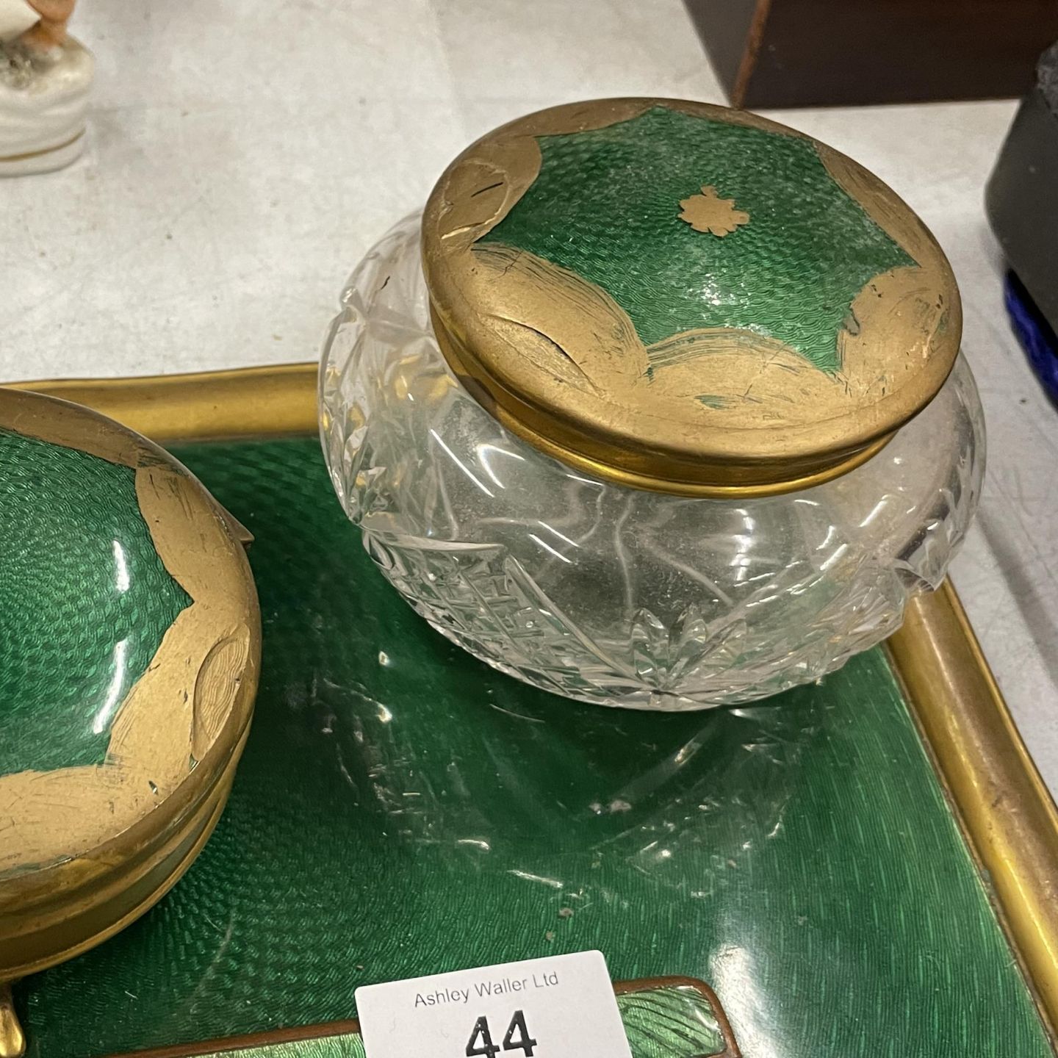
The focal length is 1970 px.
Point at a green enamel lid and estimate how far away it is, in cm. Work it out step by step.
Location: (685, 294)
Edge pixels: (426, 234), (955, 353)
Apparent size = √((955 − 426)² + (353 − 234)²) = 542 px
Physical size ≈ 8.7 cm
Distance from the camera = focal length × physical size / apparent size = 1970 × 8.7 / 542 = 31.6 cm
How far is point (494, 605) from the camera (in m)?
0.34
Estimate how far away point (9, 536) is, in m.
0.31
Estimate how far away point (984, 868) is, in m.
0.38
